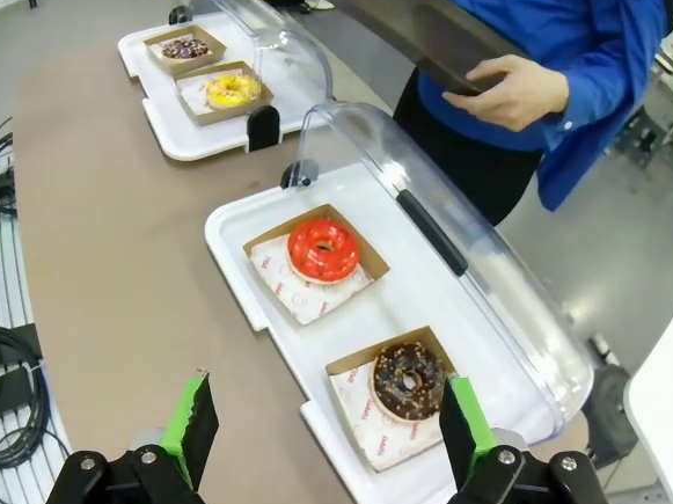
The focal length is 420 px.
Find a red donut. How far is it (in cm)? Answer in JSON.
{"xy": [322, 247], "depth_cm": 52.4}
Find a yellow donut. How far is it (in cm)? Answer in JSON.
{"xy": [229, 90], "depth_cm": 67.2}
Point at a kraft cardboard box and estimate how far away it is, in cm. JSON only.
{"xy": [386, 440], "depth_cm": 43.1}
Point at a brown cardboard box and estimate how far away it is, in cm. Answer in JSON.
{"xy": [175, 65], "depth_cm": 70.7}
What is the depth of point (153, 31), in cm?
78.1
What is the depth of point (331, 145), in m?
0.532
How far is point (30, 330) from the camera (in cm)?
56.6
